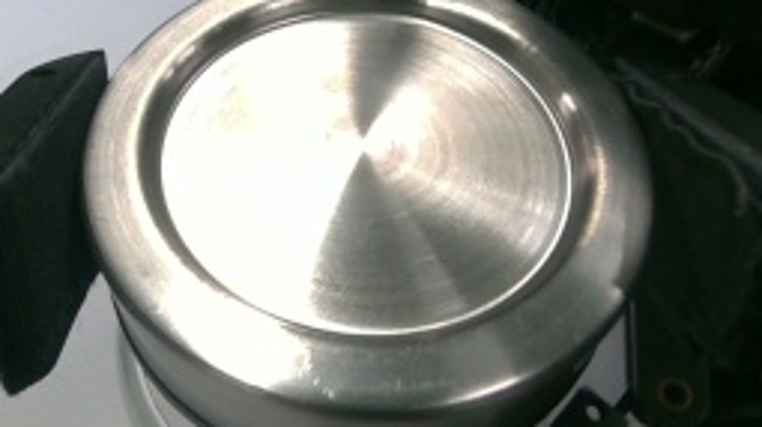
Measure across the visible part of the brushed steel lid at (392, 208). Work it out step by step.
Physical size ≈ 6.9 cm
Edge pixels: (111, 286), (638, 142)
Size in pixels = √((638 − 111)² + (286 − 142)²) = 546 px
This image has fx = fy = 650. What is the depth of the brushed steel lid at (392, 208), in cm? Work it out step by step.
Depth = focal length × physical size / size in pixels = 650 × 6.9 / 546 = 8.2 cm
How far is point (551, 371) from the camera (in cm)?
6.9
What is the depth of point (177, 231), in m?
0.079
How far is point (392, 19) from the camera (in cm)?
10.0
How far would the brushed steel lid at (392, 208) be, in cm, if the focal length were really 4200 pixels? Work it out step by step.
Depth = focal length × physical size / size in pixels = 4200 × 6.9 / 546 = 53.1 cm
